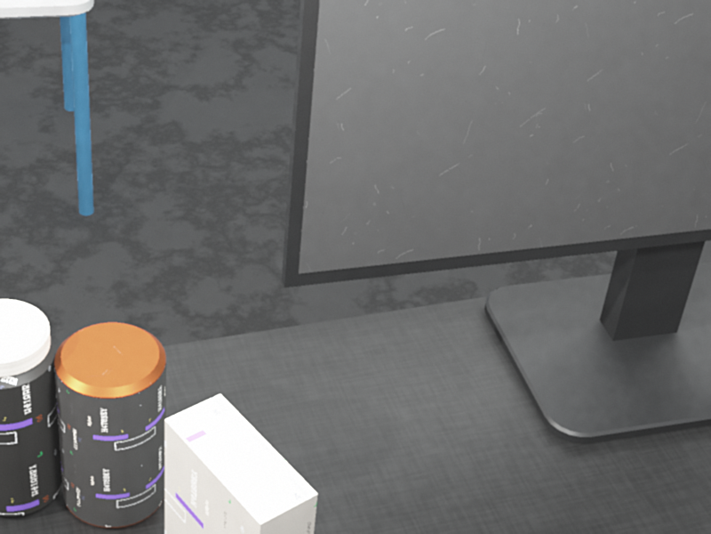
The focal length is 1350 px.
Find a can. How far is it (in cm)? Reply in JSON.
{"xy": [112, 424], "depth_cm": 80.2}
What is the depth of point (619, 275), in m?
1.013
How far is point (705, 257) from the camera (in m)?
2.689
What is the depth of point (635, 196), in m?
0.934
